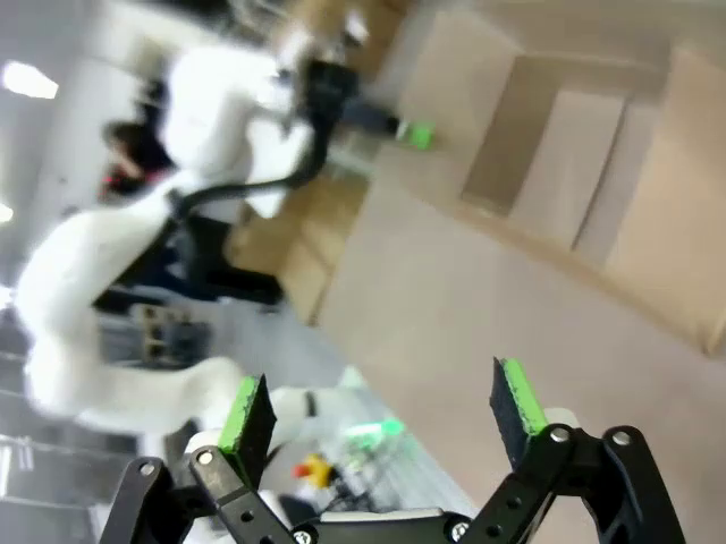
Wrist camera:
So how far away from us is the box at x=567, y=169 in this picture? Tell me briefly.
50.1 centimetres.
Am I right that the point at x=285, y=362 is closer to the camera than the point at x=172, y=223, or not? Yes or no?
No
At what distance from the camera does the point at x=398, y=200 appear? Tell me briefly.
It's about 78.4 centimetres away.
Looking at this photo, what's the depth of the point at x=327, y=366? Tell me briefly.
Maybe 231.3 centimetres.
which is deeper the point at x=668, y=288 or the point at x=572, y=133
Tell me briefly.
The point at x=572, y=133.
Estimate how far from the lens the point at x=551, y=319 is. Tell me briefly.
49.2 centimetres or so.
